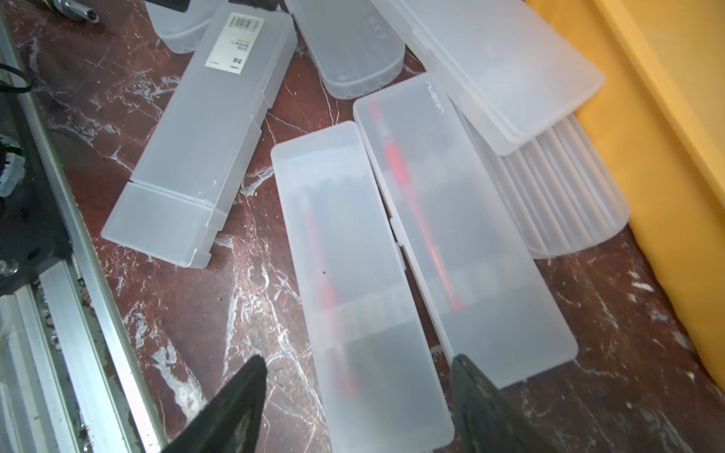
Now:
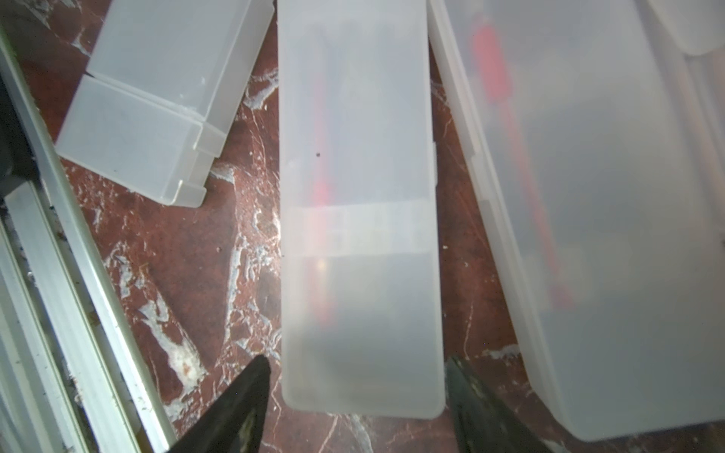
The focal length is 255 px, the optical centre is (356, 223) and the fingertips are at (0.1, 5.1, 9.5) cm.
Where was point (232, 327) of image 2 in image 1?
[229, 360]
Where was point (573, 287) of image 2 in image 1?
[462, 295]
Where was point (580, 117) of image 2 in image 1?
[450, 190]
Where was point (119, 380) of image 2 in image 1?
[128, 424]
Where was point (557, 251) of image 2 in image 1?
[449, 274]
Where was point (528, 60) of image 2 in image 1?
[417, 159]
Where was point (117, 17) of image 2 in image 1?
[155, 144]
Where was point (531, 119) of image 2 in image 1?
[423, 194]
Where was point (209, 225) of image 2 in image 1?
[213, 281]
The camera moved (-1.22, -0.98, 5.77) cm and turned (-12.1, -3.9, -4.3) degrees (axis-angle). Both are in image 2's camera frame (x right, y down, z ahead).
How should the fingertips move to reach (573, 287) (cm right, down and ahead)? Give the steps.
Same point in image 1: (462, 295)
Lens distortion: small
Corrected for the turn = (462, 295) rotated by (12.1, 3.9, 4.3) degrees = (475, 249)
Shift in x = 475 - 573 = -98 px
Pixels from centre = 475 - 356 = 119 px
Depth = (focal length * move right - pixels from centre * move ahead) / shift = (255 * (-1.22) - 119 * 5.77) / (-98) = (-311.1 - 686.63) / (-98) = -997.73 / (-98) = 10.2 cm
Right of the camera: about 8.7 cm
Down from the camera: about 2.4 cm
Offset = (right, down, depth) - fingertips = (8.7, 2.4, 10.2) - (0.1, 5.1, 9.5) = (8.6, -2.7, 0.7) cm
Is that point where the fingertips would close? no
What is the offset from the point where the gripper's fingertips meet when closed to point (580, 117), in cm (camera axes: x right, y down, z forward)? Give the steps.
Same point in image 1: (450, 190)
Lens distortion: small
Corrected for the turn = (450, 190) rotated by (12.1, 3.9, 4.3) degrees = (480, 140)
Shift in x = 480 - 580 = -100 px
Pixels from centre = 480 - 356 = 124 px
Depth = (focal length * move right - pixels from centre * move ahead) / shift = (255 * (-1.22) - 124 * 5.77) / (-100) = (-311.1 - 715.48) / (-100) = -1026.58 / (-100) = 10.3 cm
Right of the camera: about 9.1 cm
Down from the camera: about -4.0 cm
Offset = (right, down, depth) - fingertips = (9.1, -4.0, 10.3) - (0.1, 5.1, 9.5) = (9.0, -9.1, 0.8) cm
Is that point where the fingertips would close? no
